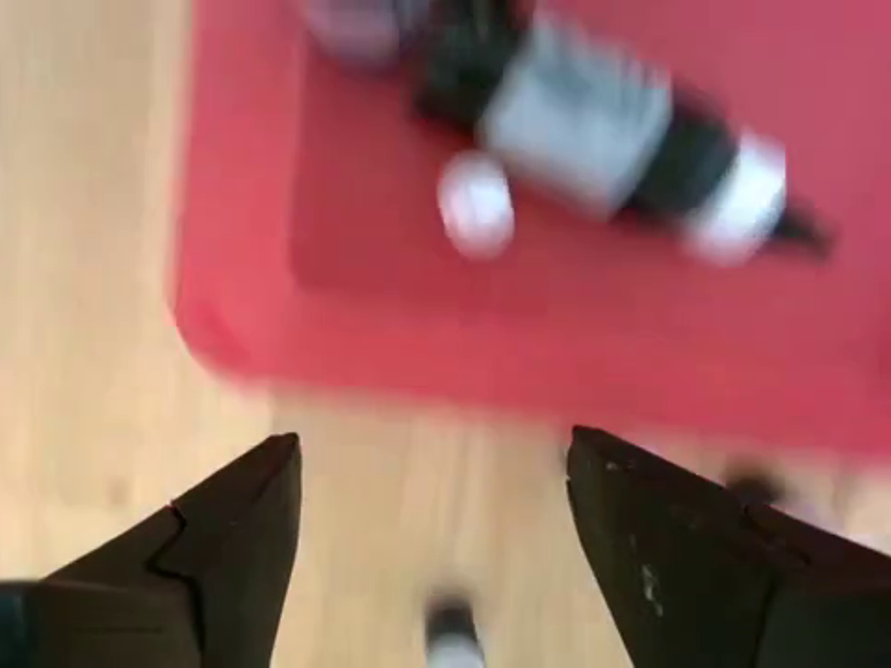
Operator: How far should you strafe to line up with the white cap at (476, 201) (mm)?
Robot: 16 right
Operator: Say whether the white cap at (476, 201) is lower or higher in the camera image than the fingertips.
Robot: higher
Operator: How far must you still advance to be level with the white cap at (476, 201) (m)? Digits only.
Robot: 0.060
